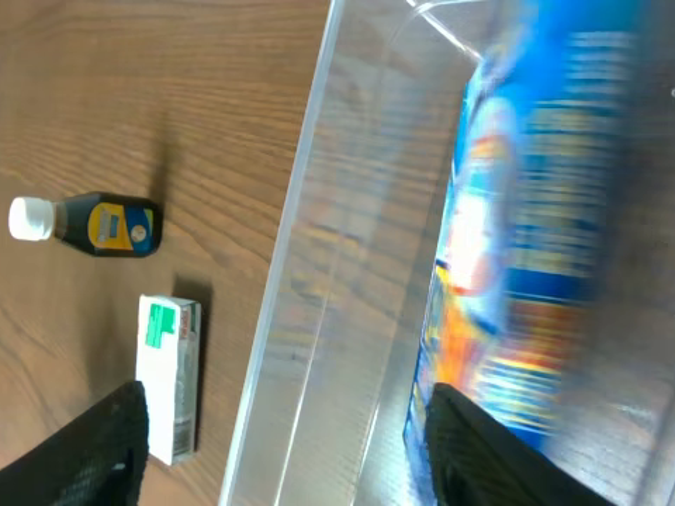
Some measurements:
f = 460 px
Query: To open up the sideways distance to the white cap at (x=30, y=210), should the arm shift left or right as seen by the wrist camera?
Result: right
Query: Which half of the picture (left or right) would you mask so that the box at (x=168, y=314) stays visible?
Result: right
